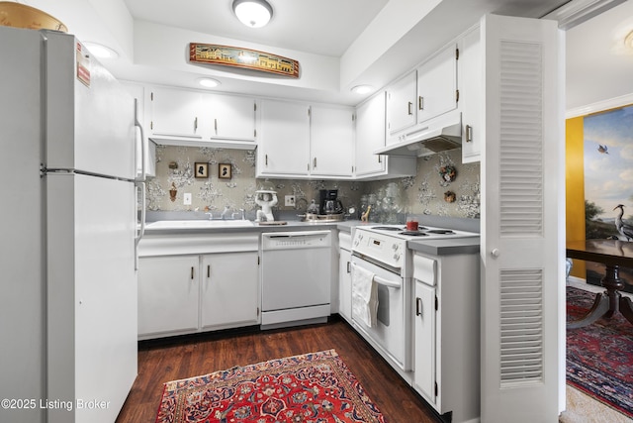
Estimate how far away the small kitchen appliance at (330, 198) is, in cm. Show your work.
Endpoints: (326, 189), (326, 214)
Physical span ≈ 27.0 cm
Span in pixels = 214 - 189 = 25 px
Focal length ≈ 280 px
Depth = focal length * physical span / span in pixels = 280 * 27.0 / 25 = 302.4 cm
